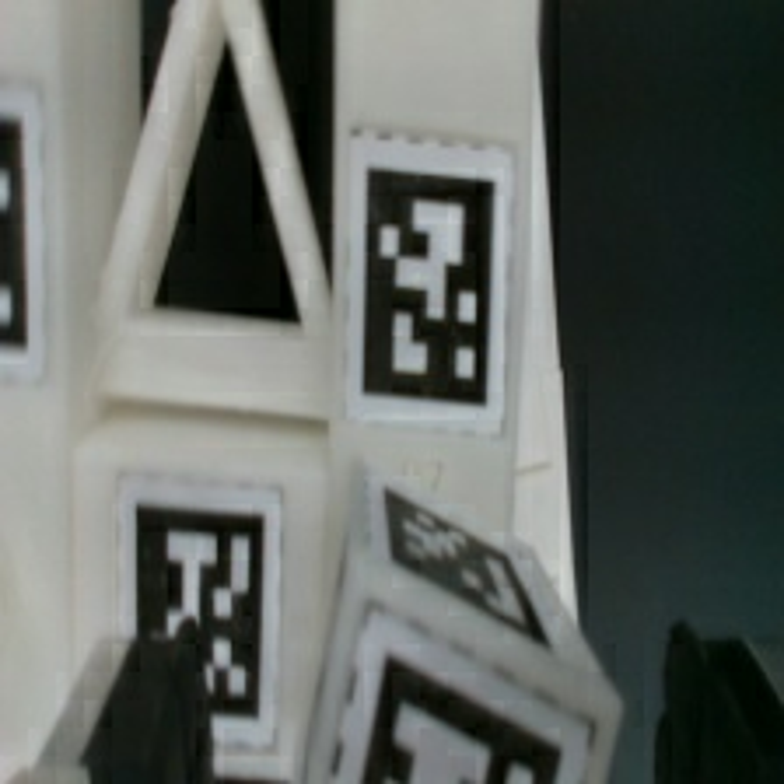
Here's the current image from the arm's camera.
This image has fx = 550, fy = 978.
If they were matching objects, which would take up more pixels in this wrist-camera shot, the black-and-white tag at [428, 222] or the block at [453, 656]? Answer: the block
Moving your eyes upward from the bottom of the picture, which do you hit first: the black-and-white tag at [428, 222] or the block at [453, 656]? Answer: the block
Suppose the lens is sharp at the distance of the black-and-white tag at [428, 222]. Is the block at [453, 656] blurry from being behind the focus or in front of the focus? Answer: in front of the focus
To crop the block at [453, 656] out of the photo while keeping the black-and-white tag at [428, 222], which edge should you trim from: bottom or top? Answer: bottom
